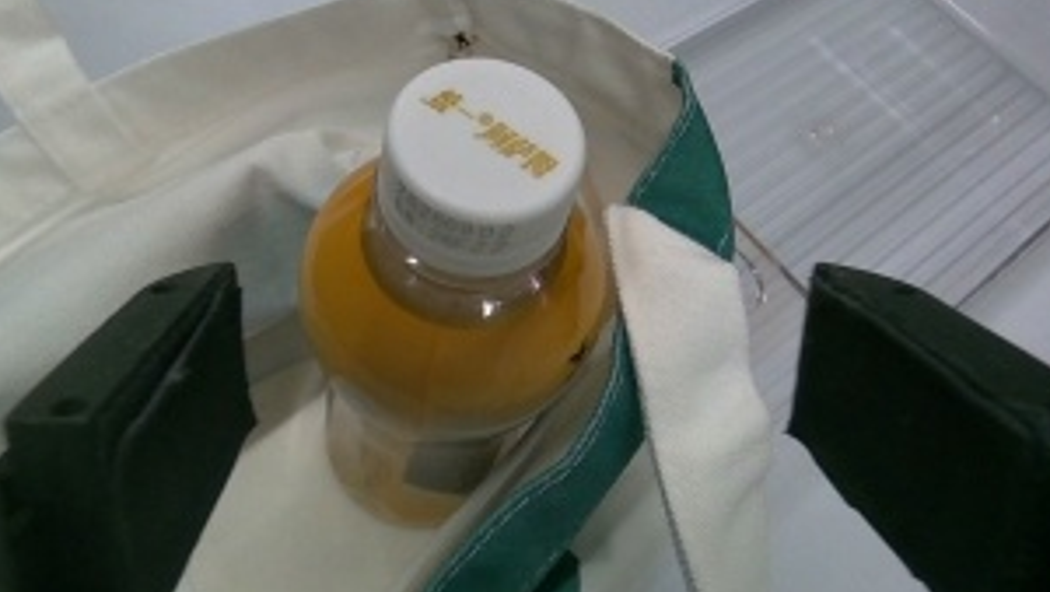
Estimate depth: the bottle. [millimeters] Roughly 124 millimeters from the viewpoint.
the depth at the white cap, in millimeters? Maybe 108 millimeters.
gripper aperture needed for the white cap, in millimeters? I'd say 28 millimeters.
